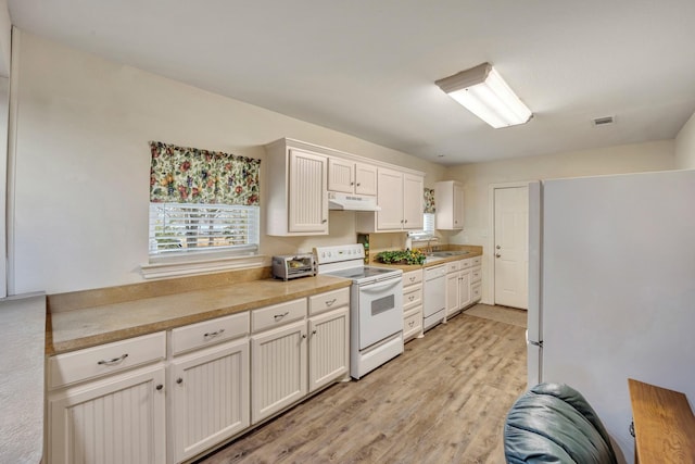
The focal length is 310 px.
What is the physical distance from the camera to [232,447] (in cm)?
193

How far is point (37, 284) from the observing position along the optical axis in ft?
5.65

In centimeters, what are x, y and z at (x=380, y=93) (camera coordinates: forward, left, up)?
(247, -27, 111)

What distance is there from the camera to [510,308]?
5.00m

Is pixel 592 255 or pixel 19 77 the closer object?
pixel 592 255

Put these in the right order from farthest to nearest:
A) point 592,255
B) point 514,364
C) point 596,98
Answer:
point 514,364 > point 596,98 > point 592,255

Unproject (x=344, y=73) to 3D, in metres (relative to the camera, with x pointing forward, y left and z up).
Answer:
(2.14, 0.02, 1.10)

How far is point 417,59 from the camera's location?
1.94 meters

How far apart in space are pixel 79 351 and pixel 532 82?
10.3ft

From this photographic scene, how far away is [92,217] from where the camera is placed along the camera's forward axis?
190cm

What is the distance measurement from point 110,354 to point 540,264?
2.11 meters

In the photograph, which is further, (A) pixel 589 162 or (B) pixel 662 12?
(A) pixel 589 162

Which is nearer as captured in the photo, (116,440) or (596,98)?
(116,440)

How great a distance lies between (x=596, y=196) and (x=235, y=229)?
2424mm

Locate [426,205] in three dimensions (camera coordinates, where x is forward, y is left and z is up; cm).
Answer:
(500, -128, 42)

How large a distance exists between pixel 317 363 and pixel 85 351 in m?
1.49

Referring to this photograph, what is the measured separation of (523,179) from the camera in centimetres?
481

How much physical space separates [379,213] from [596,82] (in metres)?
2.18

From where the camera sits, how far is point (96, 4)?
1.46 meters

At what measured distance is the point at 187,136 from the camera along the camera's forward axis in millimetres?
2275

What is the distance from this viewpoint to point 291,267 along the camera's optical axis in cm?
269

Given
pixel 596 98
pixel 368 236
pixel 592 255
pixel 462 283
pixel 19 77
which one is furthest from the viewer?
pixel 462 283

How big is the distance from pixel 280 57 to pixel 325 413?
247 centimetres
